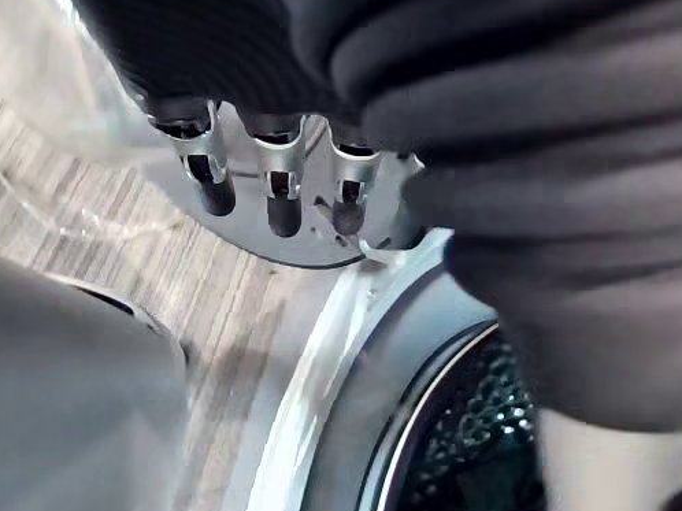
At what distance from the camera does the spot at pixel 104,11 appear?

82 millimetres.

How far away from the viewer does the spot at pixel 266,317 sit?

I'd say 630 millimetres.

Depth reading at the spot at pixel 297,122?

The camera is 168 millimetres from the spot at pixel 297,122.

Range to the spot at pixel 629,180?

Maybe 50 millimetres.

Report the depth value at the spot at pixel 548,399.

Its depth is about 70 millimetres.

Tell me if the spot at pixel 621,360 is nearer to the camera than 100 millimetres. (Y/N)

Y

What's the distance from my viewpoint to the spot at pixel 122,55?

Somewhere near 95 millimetres.

